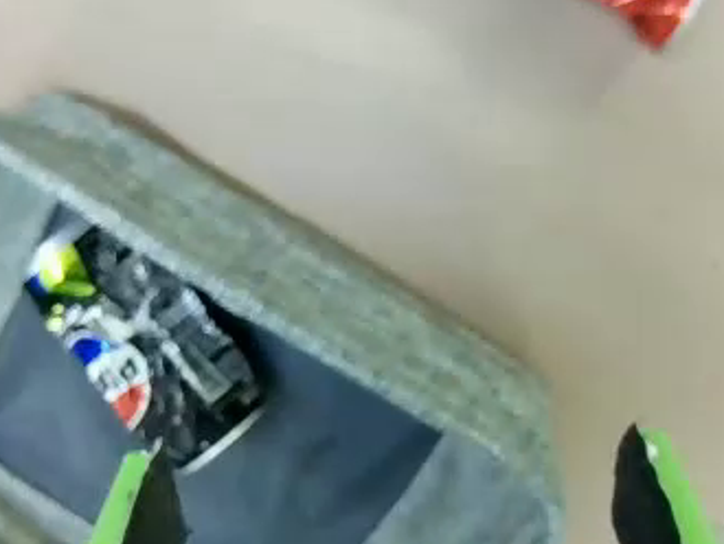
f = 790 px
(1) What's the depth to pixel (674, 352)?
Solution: About 33.2cm
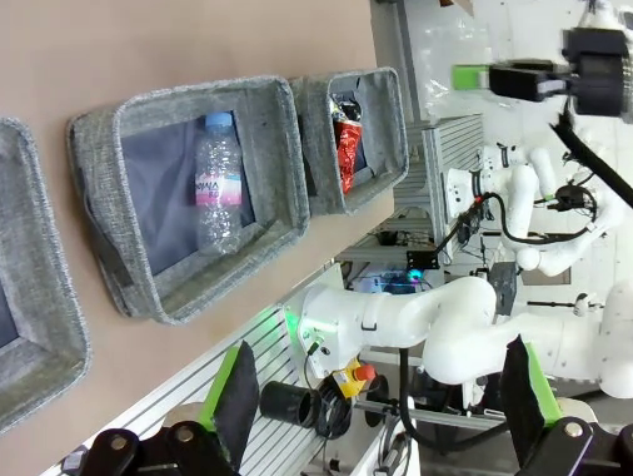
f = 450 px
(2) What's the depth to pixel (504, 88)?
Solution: About 37.7cm
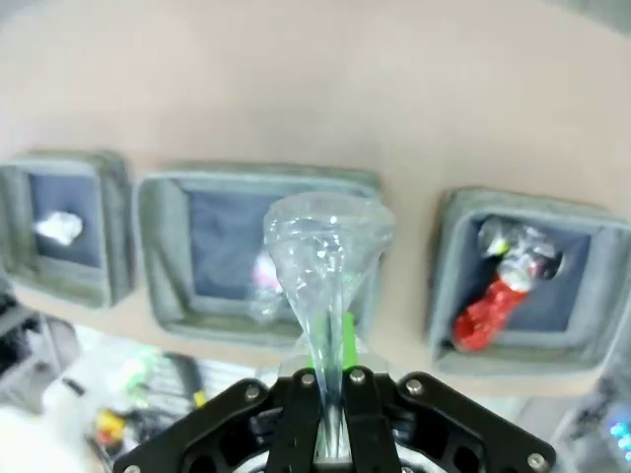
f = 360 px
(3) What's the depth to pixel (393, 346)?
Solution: About 50.2cm
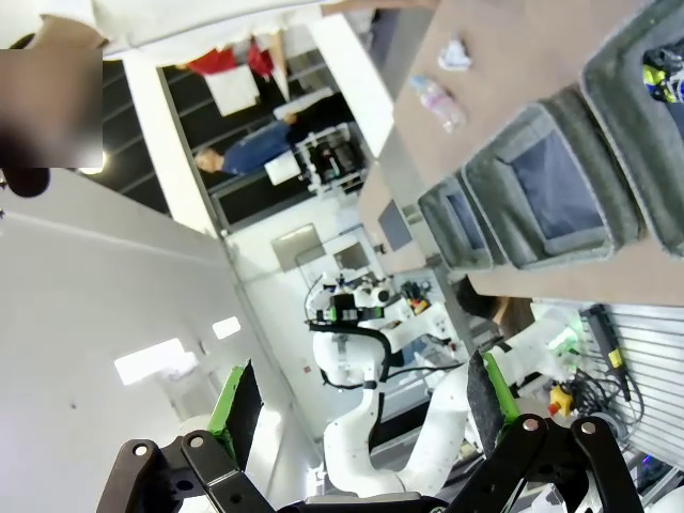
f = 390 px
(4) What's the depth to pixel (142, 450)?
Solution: About 8.8cm
